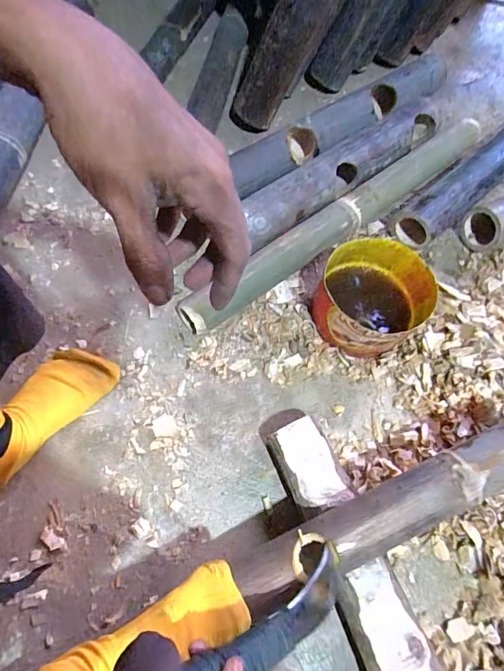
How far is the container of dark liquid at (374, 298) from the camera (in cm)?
61.6
